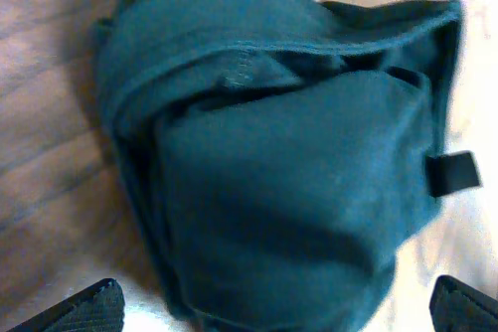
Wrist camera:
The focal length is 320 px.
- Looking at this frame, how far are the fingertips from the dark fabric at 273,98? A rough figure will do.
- 6 centimeters from the fingertips.
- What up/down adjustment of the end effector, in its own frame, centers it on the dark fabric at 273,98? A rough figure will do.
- It's 5 centimeters up in the gripper's frame.
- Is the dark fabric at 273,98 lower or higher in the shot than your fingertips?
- The dark fabric at 273,98 is higher in the shot.
